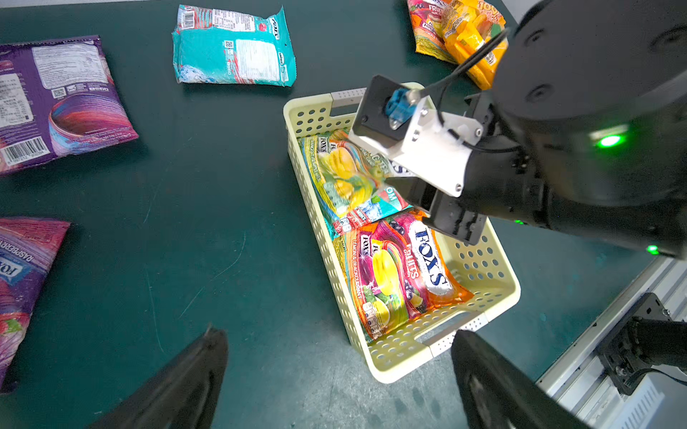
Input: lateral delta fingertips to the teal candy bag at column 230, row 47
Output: left: 15.8 cm
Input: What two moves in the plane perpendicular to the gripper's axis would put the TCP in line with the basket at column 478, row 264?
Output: right: 18.9 cm / down: 12.5 cm
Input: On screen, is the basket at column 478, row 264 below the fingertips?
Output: no
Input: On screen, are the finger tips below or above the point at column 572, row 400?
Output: above
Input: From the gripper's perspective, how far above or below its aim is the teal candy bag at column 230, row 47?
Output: up: 12.6 cm
